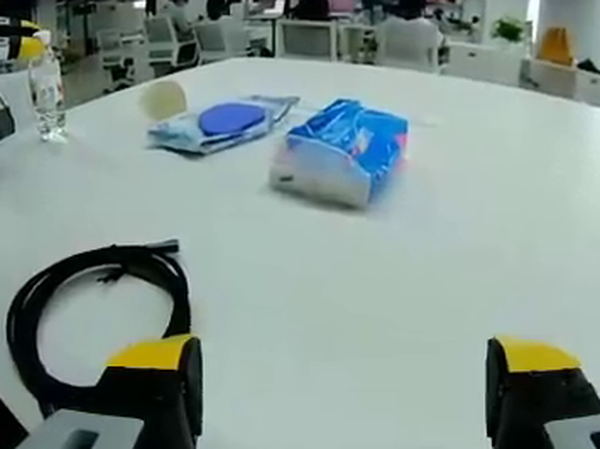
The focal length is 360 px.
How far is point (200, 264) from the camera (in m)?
0.239
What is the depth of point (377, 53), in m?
2.770
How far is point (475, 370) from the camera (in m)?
0.163
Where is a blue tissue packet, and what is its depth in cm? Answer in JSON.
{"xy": [340, 159], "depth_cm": 30.7}
